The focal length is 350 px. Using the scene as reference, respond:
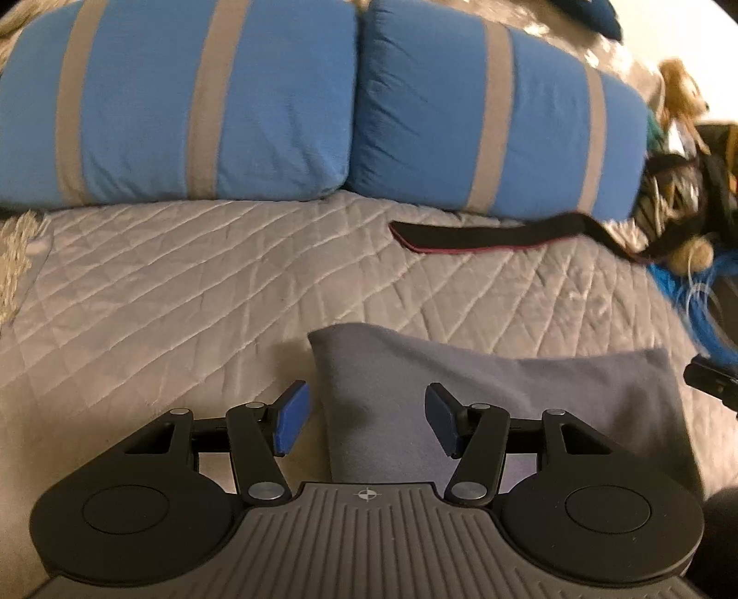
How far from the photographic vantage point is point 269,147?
0.38 m

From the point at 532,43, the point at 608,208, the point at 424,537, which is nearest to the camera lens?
the point at 424,537

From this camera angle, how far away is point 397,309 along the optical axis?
1.100ft

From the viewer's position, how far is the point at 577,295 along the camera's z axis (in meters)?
0.41

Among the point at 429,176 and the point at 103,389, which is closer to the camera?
the point at 103,389

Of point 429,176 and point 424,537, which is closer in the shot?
point 424,537

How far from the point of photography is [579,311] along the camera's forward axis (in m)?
0.39

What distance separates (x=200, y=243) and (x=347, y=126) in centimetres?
24.4

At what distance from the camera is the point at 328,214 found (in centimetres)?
42.3

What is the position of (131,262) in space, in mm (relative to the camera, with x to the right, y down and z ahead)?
(-264, -54, 319)

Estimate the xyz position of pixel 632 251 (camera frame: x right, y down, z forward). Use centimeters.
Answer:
(50.9, -11.2, 50.6)

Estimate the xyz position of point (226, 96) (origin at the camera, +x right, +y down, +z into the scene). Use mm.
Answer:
(-170, -261, 334)

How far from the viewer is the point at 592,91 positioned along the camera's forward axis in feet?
1.34

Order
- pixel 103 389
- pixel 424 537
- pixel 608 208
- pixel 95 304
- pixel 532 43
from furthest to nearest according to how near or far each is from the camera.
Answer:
1. pixel 608 208
2. pixel 532 43
3. pixel 95 304
4. pixel 103 389
5. pixel 424 537

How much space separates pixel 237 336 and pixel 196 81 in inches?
12.52

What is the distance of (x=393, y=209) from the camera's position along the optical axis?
453mm

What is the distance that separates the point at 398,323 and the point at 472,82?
1.173 ft

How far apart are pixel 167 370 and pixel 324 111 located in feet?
1.16

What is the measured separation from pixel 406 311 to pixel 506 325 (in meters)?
0.12

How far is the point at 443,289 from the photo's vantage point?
37.6 centimetres

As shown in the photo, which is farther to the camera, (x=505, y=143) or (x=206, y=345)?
(x=505, y=143)

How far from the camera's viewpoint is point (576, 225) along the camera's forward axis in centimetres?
48.3

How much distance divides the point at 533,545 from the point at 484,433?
4.3cm
